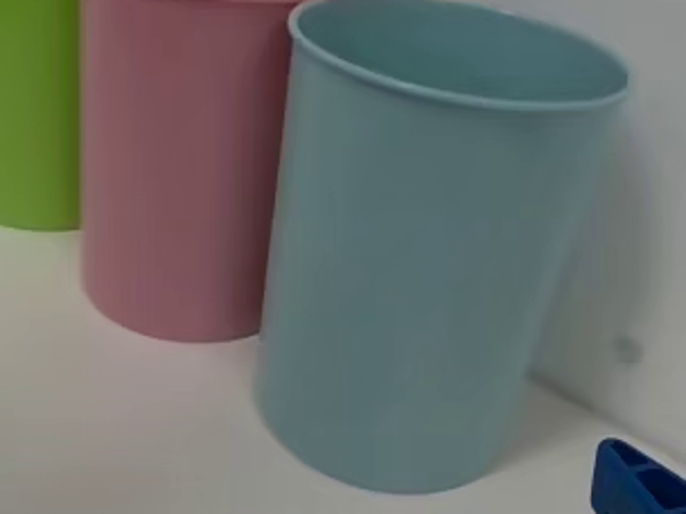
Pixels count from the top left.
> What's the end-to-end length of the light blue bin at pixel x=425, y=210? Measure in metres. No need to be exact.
0.27 metres
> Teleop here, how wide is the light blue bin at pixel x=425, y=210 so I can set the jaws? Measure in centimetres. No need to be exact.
14 centimetres
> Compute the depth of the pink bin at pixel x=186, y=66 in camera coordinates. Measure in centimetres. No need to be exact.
47 centimetres
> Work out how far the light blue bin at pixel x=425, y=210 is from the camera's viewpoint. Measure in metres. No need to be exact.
0.38 metres
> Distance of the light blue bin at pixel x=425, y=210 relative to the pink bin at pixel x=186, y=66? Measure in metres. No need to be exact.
0.16 metres
